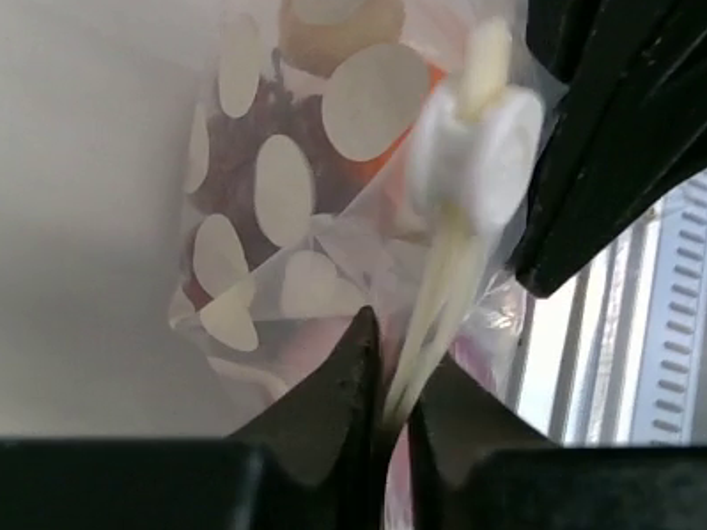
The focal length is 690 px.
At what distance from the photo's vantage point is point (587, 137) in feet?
0.33

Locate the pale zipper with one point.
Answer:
(431, 298)

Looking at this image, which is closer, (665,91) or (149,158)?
(665,91)

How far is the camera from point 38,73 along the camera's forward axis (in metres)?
0.31

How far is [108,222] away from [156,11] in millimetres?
104

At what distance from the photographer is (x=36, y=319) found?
0.30 metres

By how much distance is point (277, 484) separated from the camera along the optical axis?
39 millimetres

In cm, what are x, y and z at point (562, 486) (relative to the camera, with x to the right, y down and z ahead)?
(1.0, 1.1, 3.3)

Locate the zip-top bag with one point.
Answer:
[289, 149]

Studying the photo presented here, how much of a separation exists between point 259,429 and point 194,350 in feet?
0.76

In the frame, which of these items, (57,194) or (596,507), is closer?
(596,507)

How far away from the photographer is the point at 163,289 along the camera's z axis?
31.2 centimetres

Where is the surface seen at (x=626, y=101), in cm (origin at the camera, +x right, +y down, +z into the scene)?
(4.0, -2.4, 9.8)

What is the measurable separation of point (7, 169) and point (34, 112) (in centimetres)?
2.8

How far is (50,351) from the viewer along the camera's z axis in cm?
29.6

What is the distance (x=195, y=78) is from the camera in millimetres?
329

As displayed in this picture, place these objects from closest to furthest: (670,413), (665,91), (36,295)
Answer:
(665,91)
(36,295)
(670,413)

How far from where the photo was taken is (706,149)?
0.11m

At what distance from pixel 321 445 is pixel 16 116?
27.9cm
